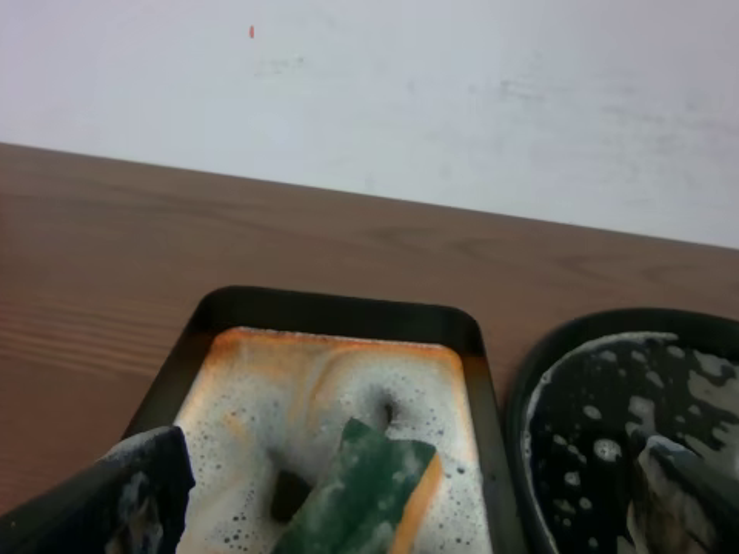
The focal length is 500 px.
Input: Estimate depth: the surface at (504, 397). Tell me briefly.
Output: Around 13.2 in.
Input: Distance of the surface at (59, 422) from the lens? Tell me briefly.
Output: Maybe 11.6 in.
Input: Which has the larger depth value, the surface at (461, 360) or the surface at (710, 497)? Tell me briefly.
Output: That would be the surface at (461, 360).
Input: Out of the surface at (350, 53) and the surface at (117, 505), which is closer in? Tell me briefly.
Output: the surface at (117, 505)
Input: Depth estimate for the surface at (362, 448), please. Tell me briefly.
Output: 9.8 in or so.
